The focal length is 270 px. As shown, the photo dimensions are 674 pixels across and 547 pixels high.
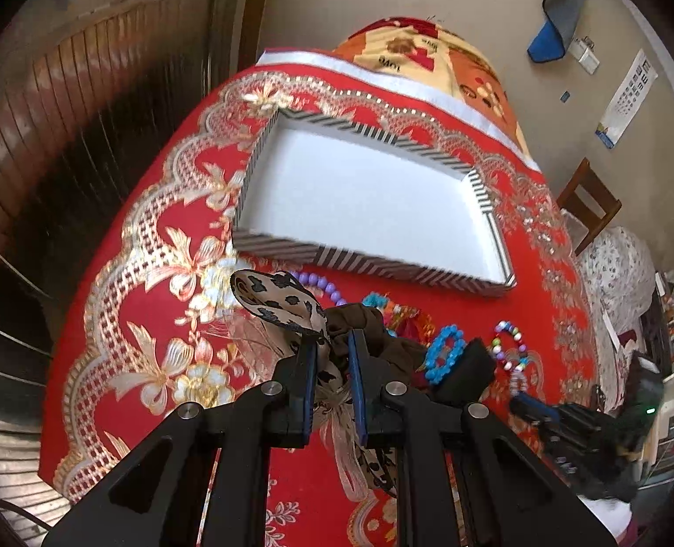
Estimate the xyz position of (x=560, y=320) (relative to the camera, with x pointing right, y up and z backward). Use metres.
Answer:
(0.393, -0.081, -0.350)

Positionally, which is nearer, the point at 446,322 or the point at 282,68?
the point at 446,322

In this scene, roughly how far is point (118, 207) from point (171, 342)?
0.348m

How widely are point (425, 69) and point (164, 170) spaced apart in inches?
22.01

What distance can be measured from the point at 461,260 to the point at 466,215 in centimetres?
9.6

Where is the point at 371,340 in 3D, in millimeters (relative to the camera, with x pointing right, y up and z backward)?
(18, -35, -138)

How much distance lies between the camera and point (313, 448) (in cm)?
18.5

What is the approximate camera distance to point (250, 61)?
0.615 metres

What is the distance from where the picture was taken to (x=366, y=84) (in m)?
0.422

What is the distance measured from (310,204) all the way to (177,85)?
1.511 feet

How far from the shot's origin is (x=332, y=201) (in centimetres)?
30.6

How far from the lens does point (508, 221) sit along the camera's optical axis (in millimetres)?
418

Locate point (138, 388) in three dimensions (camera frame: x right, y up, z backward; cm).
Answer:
(-16.3, -9.6, -16.4)

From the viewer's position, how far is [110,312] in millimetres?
182

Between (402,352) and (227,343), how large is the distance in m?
0.145

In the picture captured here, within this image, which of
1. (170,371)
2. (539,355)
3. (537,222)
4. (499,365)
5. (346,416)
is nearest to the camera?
(346,416)

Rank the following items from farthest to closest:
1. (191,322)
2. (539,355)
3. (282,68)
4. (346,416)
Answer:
(282,68) > (539,355) > (191,322) > (346,416)

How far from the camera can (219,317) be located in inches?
8.45

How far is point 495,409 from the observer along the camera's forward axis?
0.243m

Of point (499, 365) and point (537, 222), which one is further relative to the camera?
point (537, 222)

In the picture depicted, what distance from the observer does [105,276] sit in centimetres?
19.3

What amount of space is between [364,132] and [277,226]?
0.208 m

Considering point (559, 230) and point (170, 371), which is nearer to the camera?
point (170, 371)
